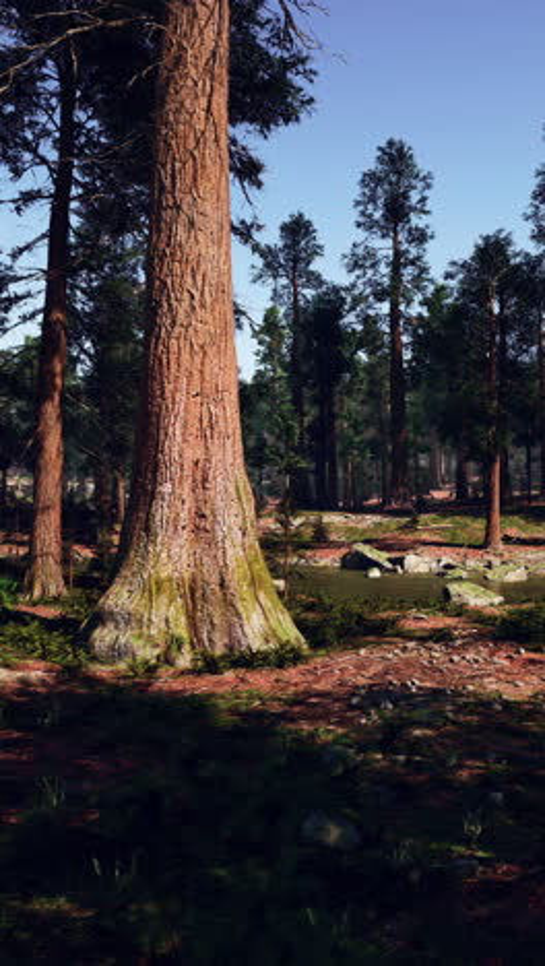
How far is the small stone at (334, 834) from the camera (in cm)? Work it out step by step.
Opposite edges: (302, 824), (359, 841)
Real size ~ 29.2 cm
Size in pixels = sqrt((359 - 302)**2 + (841 - 824)**2) = 59 px
Focal length ~ 640 px
Distance from the camera = focal length * real size / size in pixels = 640 * 29.2 / 59 = 316.7 cm
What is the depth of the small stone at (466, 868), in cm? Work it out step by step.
Opposite edges: (451, 866), (481, 866)
Real size ~ 13.0 cm
Size in pixels = 481 - 451 = 30 px
Distance from the camera = focal length * real size / size in pixels = 640 * 13.0 / 30 = 277.3 cm
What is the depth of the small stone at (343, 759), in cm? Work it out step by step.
Opposite edges: (322, 760), (359, 760)
Real size ~ 23.6 cm
Size in pixels = 359 - 322 = 37 px
Distance from the camera = focal length * real size / size in pixels = 640 * 23.6 / 37 = 408.2 cm
